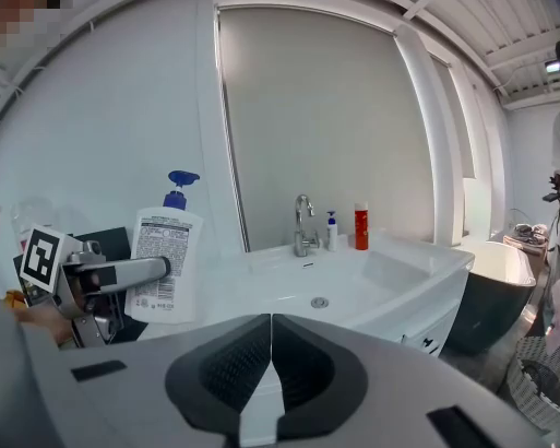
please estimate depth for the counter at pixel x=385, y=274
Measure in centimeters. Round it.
60 centimetres
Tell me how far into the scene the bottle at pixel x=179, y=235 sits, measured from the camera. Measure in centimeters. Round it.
18 centimetres
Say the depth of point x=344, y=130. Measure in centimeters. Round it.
88 centimetres
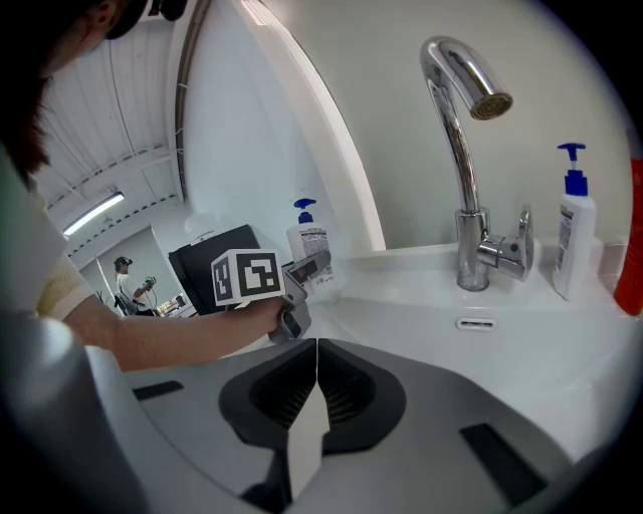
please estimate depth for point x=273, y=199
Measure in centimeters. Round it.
49 centimetres
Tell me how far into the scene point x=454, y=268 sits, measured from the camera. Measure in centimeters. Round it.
21 centimetres
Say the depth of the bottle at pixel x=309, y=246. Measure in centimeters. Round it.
29 centimetres
